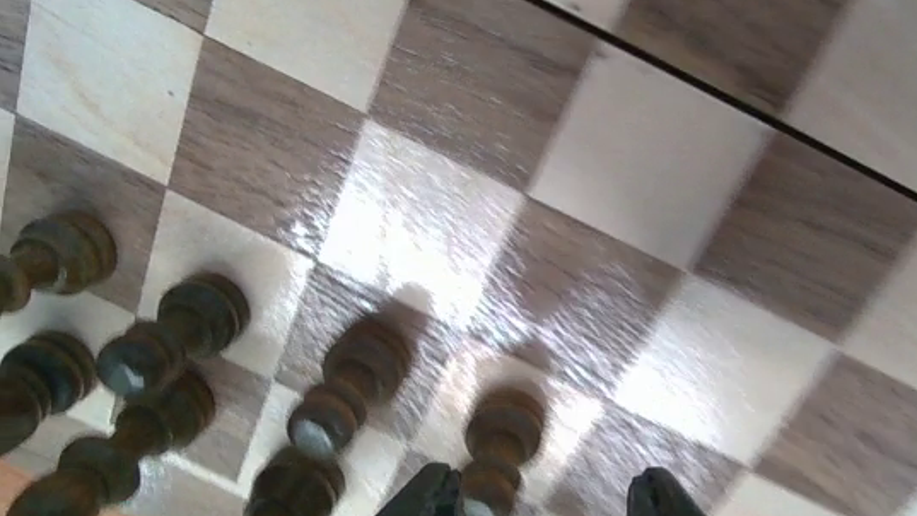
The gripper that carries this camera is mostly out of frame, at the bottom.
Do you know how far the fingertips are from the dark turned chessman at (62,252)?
0.099 meters.
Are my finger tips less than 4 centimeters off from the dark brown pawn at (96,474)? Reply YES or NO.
NO.
